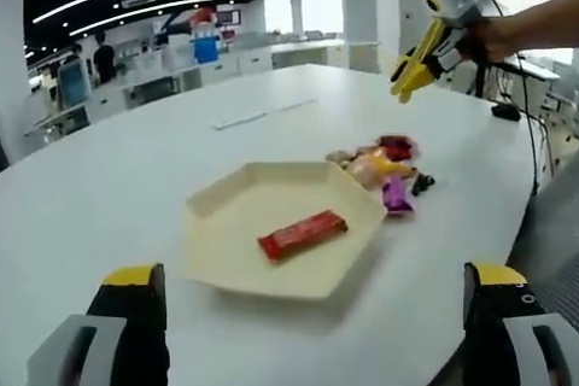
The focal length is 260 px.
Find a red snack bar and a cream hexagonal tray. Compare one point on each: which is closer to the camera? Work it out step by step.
Red snack bar: at (302, 235), depth ≈ 24.2 cm
Cream hexagonal tray: at (232, 226), depth ≈ 27.4 cm
Depths: 24.2 < 27.4
Closer: red snack bar
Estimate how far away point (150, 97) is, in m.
2.745
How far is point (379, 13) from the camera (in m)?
3.849
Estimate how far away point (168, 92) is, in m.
2.922
